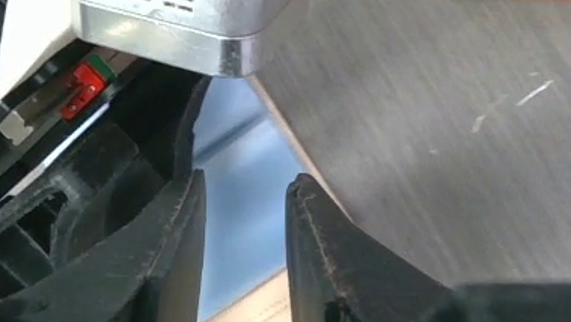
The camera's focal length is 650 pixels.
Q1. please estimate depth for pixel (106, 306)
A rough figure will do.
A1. Pixel (106, 306) appears at a camera distance of 8 cm.

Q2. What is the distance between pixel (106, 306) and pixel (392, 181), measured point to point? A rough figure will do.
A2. Measured point to point, pixel (106, 306) and pixel (392, 181) are 22 cm apart.

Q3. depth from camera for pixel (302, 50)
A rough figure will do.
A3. Relative to the camera, pixel (302, 50) sits at a depth of 29 cm.

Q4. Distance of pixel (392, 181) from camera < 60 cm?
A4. Yes

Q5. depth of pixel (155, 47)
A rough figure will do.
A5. Relative to the camera, pixel (155, 47) sits at a depth of 12 cm.

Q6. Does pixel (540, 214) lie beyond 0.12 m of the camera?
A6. Yes

